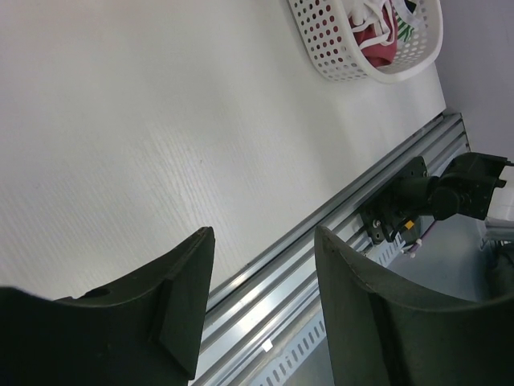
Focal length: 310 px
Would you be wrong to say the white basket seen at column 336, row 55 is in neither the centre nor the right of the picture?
yes
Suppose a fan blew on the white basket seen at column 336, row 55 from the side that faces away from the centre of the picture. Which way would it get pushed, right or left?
left
